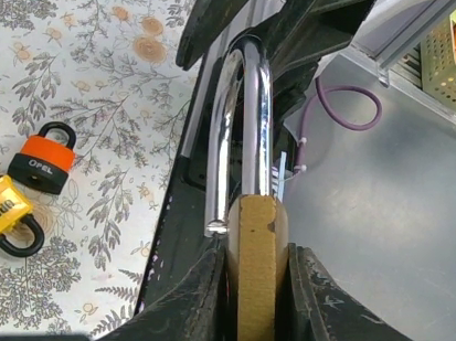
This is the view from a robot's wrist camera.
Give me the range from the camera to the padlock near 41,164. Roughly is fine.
16 inches
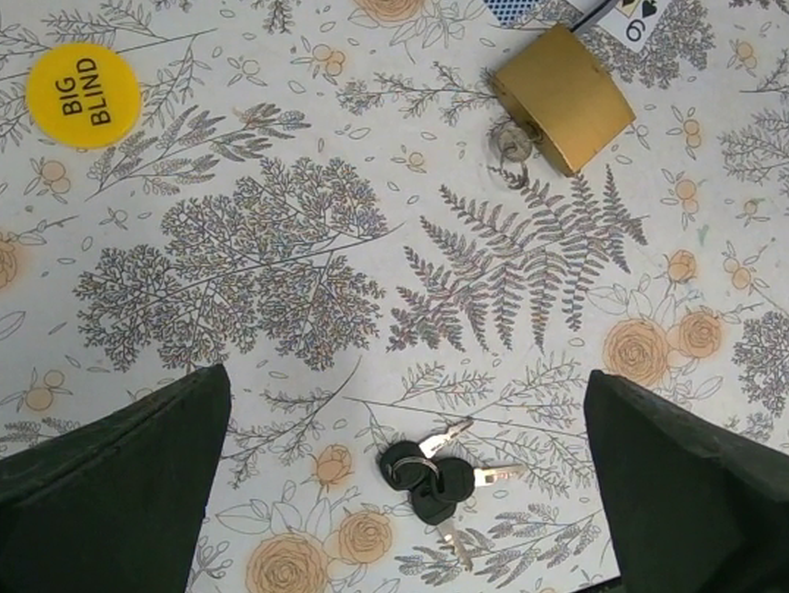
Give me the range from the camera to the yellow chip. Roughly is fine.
12 inches
